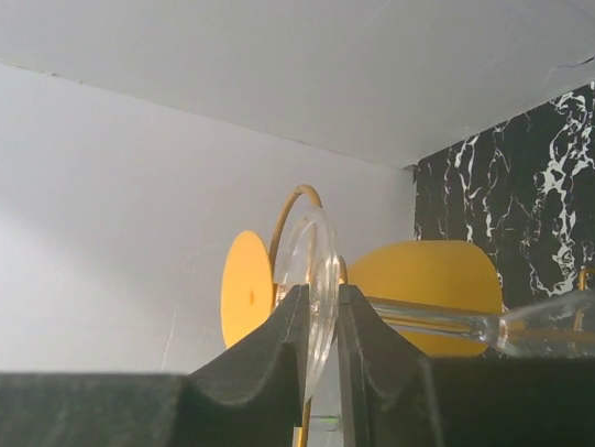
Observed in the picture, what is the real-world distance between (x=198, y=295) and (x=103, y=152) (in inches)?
8.50

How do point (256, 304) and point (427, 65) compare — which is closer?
point (256, 304)

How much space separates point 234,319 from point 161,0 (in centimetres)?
32.7

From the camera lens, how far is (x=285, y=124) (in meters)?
0.675

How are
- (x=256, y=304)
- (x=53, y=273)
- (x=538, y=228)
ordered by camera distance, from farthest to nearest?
1. (x=53, y=273)
2. (x=538, y=228)
3. (x=256, y=304)

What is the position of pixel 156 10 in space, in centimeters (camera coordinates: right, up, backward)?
(-13.4, 20.4, -47.0)

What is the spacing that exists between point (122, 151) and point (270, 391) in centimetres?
61.0

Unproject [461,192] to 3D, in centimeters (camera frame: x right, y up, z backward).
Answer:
(21.8, 4.2, -62.1)

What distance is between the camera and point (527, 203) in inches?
20.28

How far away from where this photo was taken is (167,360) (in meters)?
0.606

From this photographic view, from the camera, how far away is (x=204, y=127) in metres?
0.671

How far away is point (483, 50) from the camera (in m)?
0.458

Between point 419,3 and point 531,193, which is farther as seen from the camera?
point 531,193

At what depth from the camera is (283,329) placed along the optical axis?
0.337 feet

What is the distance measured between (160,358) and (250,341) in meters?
0.550

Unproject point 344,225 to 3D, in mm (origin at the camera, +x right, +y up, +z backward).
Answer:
(73, -3, -729)

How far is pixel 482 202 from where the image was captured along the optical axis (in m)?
0.582

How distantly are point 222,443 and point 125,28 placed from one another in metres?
0.534

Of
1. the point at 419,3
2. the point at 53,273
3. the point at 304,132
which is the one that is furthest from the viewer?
the point at 304,132

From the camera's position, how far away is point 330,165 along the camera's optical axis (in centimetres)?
73.6

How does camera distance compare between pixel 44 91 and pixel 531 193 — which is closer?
pixel 531 193

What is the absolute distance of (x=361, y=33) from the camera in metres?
0.464

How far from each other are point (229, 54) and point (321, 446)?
0.525 metres
